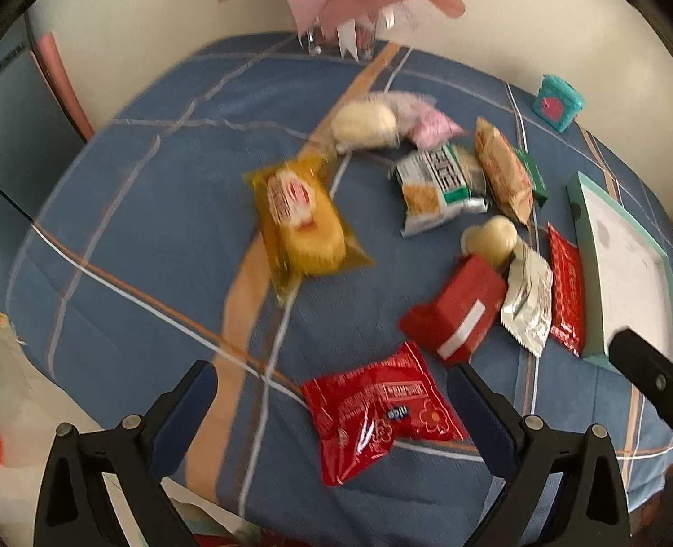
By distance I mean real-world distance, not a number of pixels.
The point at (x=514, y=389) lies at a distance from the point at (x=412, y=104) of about 10 inches.
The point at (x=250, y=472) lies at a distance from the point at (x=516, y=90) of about 25 inches.
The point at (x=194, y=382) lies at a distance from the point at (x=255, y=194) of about 6 inches.
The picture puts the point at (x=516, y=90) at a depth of 13 inches.
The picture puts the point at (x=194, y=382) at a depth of 3 inches.
